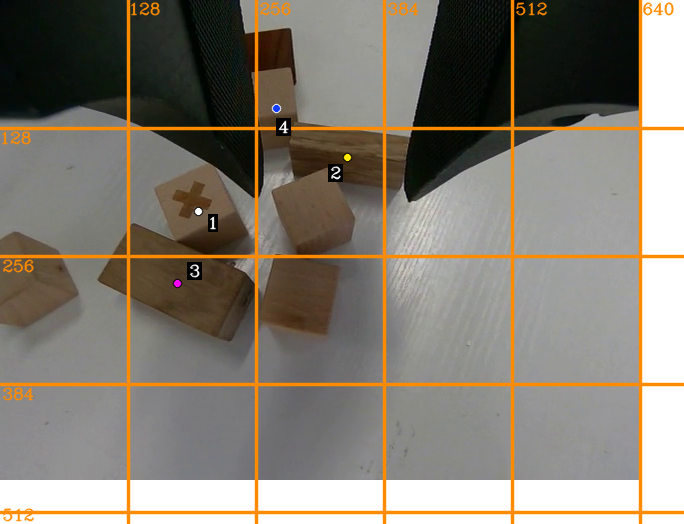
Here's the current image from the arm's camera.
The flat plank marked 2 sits nineteen centimetres from the camera.
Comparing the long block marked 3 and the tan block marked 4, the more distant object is the tan block.
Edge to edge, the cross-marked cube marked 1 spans three centimetres.
